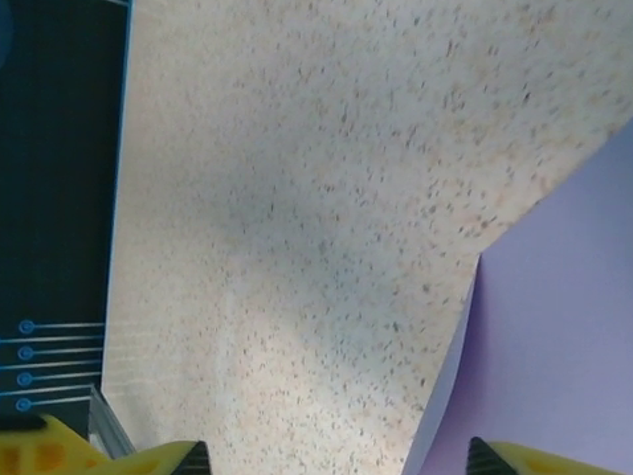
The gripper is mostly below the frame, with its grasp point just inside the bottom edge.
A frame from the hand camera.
Input: Operator check: the paper sheet at pixel (608, 348) left or right of TCP? Reply in plain English.
Output: The side of the gripper that the paper sheet at pixel (608, 348) is on is the right.
Input: How far forward is the paper sheet at pixel (608, 348), measured from the fingertips along where the gripper points (centimetres)? Reply in plain English.
Output: Counting only the direction the gripper points, the paper sheet at pixel (608, 348) is ahead of the jaw tips by 7.3 cm.
